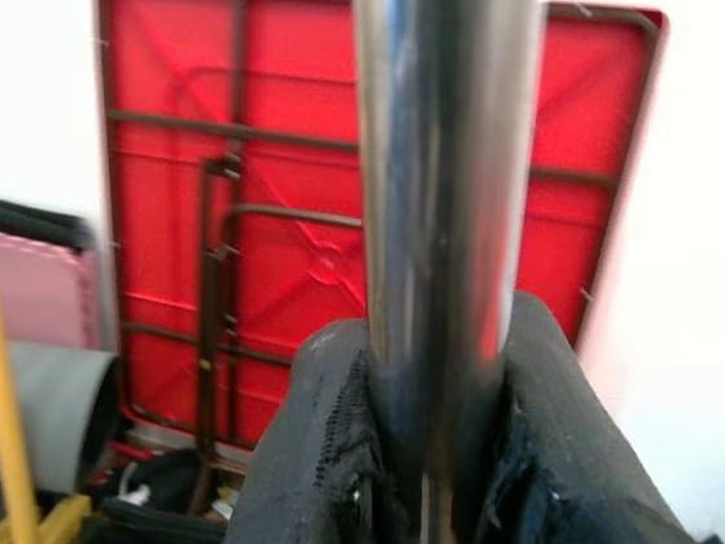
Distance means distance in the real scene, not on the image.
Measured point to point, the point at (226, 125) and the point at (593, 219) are 61.6 cm apart.
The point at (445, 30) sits 7.2 cm from the camera.
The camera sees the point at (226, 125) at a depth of 88.2 cm.
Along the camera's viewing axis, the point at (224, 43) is 84.3 cm out.
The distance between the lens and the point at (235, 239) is 94.3 cm.
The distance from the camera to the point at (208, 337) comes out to 96.2 cm.
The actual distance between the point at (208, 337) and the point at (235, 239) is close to 18.7 cm.
